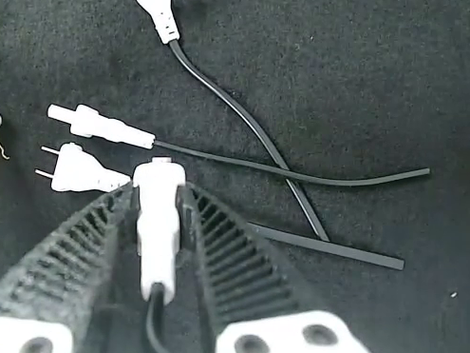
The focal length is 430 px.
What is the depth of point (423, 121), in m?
0.196
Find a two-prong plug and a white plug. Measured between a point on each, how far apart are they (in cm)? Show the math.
Two-prong plug: pixel (82, 175), depth ≈ 20.8 cm
White plug: pixel (158, 225), depth ≈ 11.9 cm
Gap across the image ≈ 4.1 cm
Depth gap = 20.8 - 11.9 = 8.9 cm
Straight-line distance = √(gap across the image² + depth gap²) = √(4.1² + 8.9²) = 9.8 cm
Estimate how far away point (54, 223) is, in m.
0.223
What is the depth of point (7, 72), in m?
0.233
